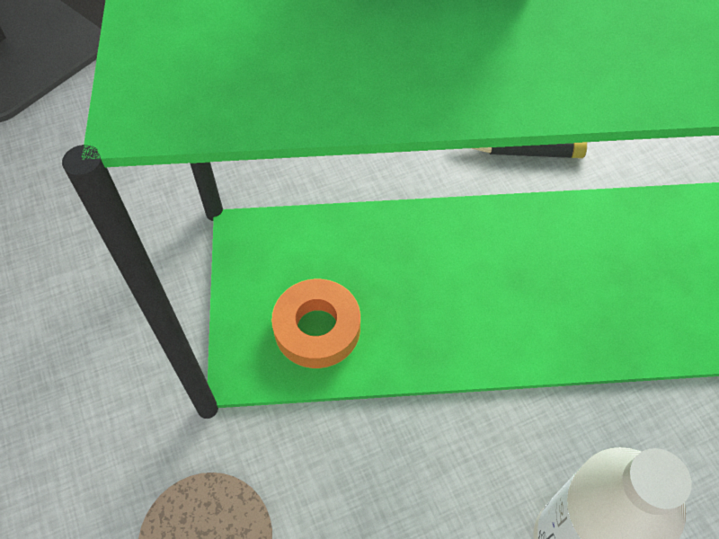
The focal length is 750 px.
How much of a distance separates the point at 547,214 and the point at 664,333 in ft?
0.448

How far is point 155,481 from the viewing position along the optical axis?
1.745ft

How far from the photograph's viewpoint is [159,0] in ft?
1.158

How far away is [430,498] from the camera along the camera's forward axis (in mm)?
526

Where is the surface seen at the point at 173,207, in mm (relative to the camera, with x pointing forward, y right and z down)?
(652, -161, -54)

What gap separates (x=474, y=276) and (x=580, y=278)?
3.39 inches

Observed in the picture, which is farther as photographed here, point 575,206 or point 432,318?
point 575,206

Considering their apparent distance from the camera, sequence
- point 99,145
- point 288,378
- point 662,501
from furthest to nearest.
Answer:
1. point 288,378
2. point 662,501
3. point 99,145

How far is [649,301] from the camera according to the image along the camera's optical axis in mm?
599

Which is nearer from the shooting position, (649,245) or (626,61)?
(626,61)

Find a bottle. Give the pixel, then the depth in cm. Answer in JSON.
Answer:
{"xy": [620, 498], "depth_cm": 38.8}

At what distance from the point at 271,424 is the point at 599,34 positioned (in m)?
0.353

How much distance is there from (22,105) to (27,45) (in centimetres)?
7.7

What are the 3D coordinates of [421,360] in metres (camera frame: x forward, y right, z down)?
(0.573, 0.048, 0.070)

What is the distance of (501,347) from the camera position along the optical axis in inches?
22.77

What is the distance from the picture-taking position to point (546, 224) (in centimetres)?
63.6

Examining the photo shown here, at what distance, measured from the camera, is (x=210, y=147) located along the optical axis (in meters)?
0.308

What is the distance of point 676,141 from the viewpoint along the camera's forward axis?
68.9cm
